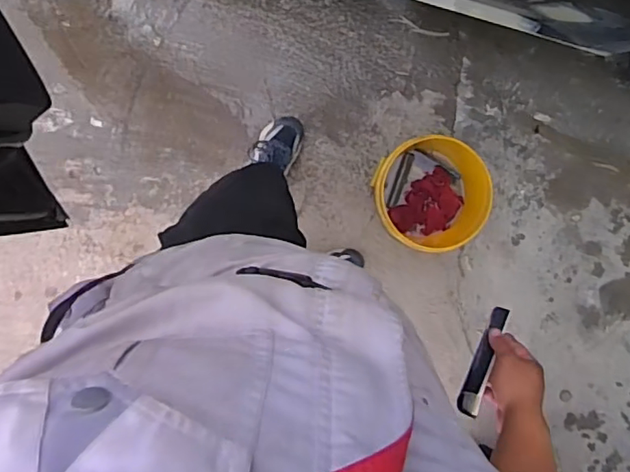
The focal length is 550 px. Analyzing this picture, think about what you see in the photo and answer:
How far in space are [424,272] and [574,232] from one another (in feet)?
1.428

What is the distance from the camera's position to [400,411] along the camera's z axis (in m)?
0.310

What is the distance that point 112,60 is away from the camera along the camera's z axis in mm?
1455

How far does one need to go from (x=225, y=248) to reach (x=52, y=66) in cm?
120.7

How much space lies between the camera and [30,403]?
0.232m

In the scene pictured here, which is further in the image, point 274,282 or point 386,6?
point 386,6

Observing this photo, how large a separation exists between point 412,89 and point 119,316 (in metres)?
1.216

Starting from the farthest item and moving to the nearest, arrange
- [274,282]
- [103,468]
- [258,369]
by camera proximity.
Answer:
[274,282] > [258,369] > [103,468]

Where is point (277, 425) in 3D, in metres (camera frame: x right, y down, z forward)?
(-0.015, 0.087, 0.272)

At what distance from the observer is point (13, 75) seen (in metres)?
0.967

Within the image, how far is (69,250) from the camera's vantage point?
4.945ft

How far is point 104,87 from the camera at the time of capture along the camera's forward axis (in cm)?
146.2

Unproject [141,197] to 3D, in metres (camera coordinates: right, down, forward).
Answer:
(-0.434, -0.107, 1.482)

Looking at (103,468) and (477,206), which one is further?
(477,206)

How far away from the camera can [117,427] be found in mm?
231

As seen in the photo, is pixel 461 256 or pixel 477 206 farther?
pixel 461 256

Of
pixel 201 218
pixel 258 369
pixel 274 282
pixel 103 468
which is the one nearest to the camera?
pixel 103 468

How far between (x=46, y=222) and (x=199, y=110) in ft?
1.669

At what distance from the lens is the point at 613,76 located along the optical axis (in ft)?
4.533

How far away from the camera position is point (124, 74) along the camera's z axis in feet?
4.773

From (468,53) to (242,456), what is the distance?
4.608 feet

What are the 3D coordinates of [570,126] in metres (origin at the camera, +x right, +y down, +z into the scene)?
(0.712, -0.306, 1.424)

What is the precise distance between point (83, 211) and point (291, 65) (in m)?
0.649
